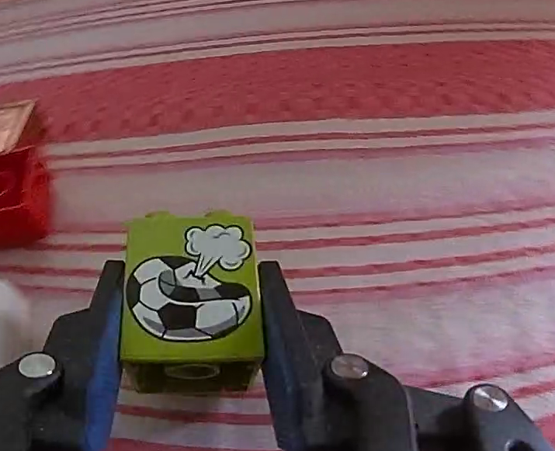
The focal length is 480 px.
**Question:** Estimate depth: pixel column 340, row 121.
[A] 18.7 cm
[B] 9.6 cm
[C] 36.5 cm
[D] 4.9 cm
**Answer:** A

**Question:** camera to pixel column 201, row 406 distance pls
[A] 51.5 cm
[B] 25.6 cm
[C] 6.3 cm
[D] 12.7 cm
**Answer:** D

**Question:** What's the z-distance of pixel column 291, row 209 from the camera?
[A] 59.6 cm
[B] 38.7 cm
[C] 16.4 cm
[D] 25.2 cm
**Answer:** C

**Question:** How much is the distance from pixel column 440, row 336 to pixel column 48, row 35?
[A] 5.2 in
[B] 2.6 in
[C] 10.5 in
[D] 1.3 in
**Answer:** C

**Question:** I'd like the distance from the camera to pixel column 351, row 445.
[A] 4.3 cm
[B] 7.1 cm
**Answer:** B

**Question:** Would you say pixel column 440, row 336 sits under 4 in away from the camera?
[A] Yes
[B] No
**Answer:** B

